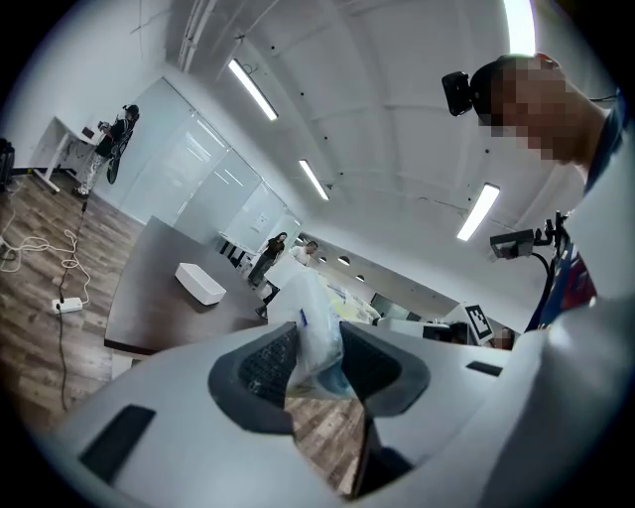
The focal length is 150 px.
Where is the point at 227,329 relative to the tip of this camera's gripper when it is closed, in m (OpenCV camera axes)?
(-0.339, 0.239, 0.359)

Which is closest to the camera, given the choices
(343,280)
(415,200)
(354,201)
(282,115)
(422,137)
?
(422,137)

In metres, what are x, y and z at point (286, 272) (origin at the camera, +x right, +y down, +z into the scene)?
(-0.156, 0.107, 0.745)

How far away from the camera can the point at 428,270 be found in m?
3.042

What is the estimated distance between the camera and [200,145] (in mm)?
2085

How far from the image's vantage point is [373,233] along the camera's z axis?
3991 mm

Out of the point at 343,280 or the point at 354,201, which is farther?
the point at 343,280

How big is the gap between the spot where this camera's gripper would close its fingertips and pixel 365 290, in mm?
6759

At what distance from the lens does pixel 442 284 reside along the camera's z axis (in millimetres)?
2777

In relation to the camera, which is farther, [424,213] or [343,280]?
[343,280]

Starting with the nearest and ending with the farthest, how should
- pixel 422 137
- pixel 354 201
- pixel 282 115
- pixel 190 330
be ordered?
pixel 190 330 < pixel 422 137 < pixel 282 115 < pixel 354 201

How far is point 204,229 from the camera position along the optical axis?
9.256 ft

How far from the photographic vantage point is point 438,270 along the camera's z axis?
2946 millimetres

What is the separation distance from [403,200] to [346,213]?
1776 mm

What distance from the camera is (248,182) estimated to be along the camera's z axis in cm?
316.9

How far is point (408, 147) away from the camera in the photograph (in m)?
2.066

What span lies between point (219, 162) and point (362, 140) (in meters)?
2.932

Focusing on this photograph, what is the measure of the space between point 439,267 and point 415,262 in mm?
596

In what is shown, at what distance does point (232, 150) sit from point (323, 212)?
3265mm

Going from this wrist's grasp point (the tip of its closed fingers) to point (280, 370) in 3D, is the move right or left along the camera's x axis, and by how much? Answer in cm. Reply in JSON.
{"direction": "left", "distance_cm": 3.0}

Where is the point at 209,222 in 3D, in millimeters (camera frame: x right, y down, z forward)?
(-2360, -631, 2854)

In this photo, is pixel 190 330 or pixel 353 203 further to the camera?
pixel 353 203

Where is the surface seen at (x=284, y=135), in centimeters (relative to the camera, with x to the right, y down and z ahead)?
(-80.8, -287.1, 310.6)

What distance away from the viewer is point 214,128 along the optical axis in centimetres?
210.7

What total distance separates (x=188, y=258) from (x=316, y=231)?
4145mm

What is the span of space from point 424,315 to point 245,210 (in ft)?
25.685

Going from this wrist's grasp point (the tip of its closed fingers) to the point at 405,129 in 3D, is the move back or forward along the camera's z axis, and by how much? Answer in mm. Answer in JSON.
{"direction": "forward", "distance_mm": 1695}
